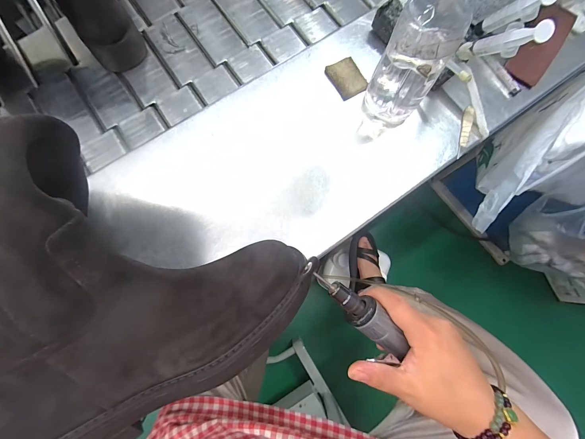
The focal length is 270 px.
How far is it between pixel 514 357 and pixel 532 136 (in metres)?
0.381

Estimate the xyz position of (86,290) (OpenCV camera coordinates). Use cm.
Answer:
(-13.4, 4.6, 17.6)

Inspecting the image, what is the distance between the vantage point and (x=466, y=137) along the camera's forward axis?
0.358m

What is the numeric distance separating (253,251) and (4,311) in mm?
171

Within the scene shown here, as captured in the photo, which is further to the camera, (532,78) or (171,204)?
(532,78)

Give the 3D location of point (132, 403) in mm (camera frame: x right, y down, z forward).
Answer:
(-120, 138, 203)

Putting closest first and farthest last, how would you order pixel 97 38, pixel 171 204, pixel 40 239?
pixel 40 239
pixel 171 204
pixel 97 38

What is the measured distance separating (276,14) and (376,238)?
2.629ft

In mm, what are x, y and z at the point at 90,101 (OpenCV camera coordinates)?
(-306, -180, 412)

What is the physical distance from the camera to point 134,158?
34.2cm

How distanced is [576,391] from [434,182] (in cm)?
111.8

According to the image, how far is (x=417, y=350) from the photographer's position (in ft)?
0.776

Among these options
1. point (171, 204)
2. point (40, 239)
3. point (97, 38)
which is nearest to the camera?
point (40, 239)

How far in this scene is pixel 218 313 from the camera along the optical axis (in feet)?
0.713

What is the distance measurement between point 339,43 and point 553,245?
80.7 centimetres

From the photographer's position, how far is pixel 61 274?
6.59 inches

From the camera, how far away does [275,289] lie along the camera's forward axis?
0.239 meters

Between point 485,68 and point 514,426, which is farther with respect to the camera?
point 485,68

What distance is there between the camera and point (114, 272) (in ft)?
0.619

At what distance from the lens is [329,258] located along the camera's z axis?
2.738ft

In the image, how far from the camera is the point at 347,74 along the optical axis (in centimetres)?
36.9

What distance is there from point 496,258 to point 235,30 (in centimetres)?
118.9

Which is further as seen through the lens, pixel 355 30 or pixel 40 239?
pixel 355 30
